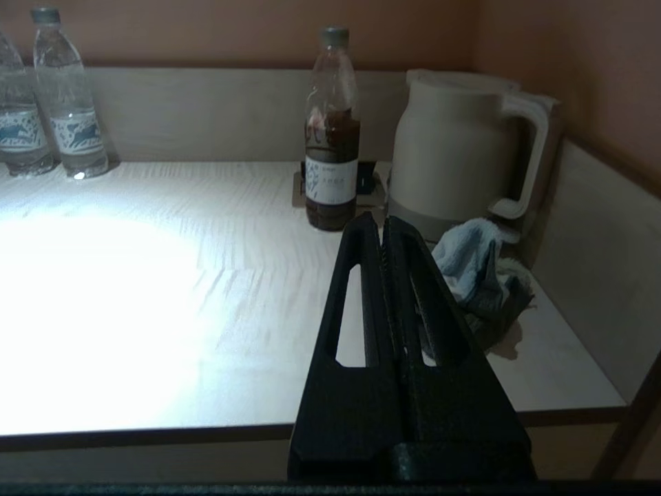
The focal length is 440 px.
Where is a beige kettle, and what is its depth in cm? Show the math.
Position in the image: (455, 147)
Edges: (393, 149), (543, 169)
Size in pixels = sqrt((543 - 393)^2 + (169 - 149)^2) = 151 px
Actual size: about 16.8 cm
Depth = focal length * actual size / size in pixels = 440 * 16.8 / 151 = 49.0 cm
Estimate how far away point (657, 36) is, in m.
0.329
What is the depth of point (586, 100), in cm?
41.2
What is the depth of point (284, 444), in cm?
32.7
